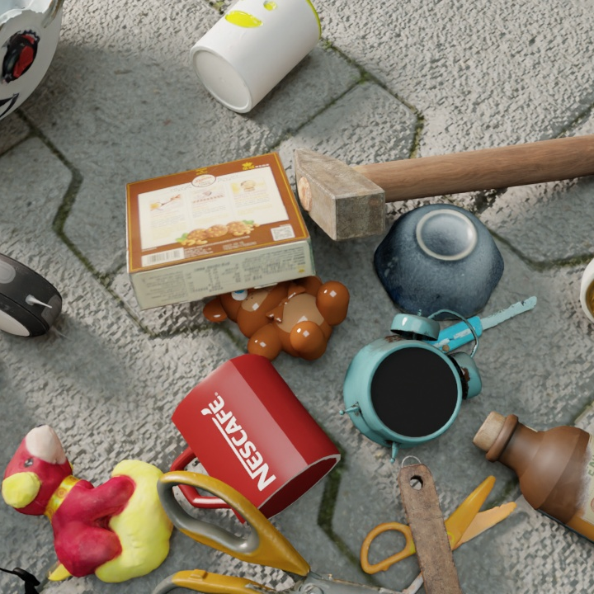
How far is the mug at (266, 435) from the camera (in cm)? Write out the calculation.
Endpoints: (198, 384), (295, 501)
Physical size ≈ 11.5 cm
Apparent size = sqrt((295 - 198)^2 + (501 - 384)^2) = 152 px
Focal length ≈ 760 px
Distance from the camera = focal length * physical size / apparent size = 760 * 11.5 / 152 = 57.5 cm
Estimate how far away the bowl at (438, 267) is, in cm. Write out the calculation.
Endpoints: (372, 261), (503, 261)
Physical size ≈ 11.1 cm
Apparent size = 503 - 372 = 131 px
Distance from the camera = focal length * physical size / apparent size = 760 * 11.1 / 131 = 64.4 cm
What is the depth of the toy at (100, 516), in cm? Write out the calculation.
Endpoints: (4, 501), (160, 502)
Physical size ≈ 11.7 cm
Apparent size = sqrt((160 - 4)^2 + (502 - 501)^2) = 156 px
Distance from the camera = focal length * physical size / apparent size = 760 * 11.7 / 156 = 57.0 cm
